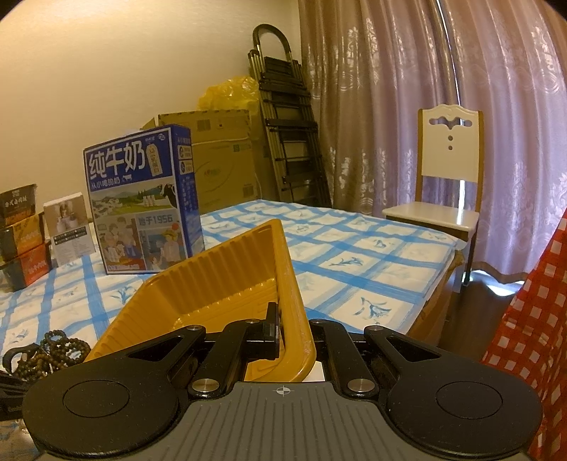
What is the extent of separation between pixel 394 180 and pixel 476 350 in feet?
3.53

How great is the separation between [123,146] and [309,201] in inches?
60.73

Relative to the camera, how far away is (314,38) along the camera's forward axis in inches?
61.05

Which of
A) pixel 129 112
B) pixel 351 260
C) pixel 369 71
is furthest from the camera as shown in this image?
pixel 369 71

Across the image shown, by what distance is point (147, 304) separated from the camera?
0.28m

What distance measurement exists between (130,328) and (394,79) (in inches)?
66.83

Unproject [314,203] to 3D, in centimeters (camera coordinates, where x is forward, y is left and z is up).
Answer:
(191.0, -23.0, 30.8)

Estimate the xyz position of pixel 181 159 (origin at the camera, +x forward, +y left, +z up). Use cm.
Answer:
(44.7, 18.7, 15.8)

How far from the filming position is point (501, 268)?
3.608ft

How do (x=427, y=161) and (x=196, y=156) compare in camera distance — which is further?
(x=427, y=161)

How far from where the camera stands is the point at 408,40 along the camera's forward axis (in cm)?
107.0

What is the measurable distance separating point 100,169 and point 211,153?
558 millimetres

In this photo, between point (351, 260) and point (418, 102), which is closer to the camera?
point (351, 260)

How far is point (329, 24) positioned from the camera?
1392 millimetres

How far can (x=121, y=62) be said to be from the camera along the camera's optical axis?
0.96m

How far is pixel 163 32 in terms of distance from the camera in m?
1.05

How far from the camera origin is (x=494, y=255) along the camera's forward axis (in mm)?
1122

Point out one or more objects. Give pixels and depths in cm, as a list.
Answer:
- white chair [448, 177]: 114.8 cm
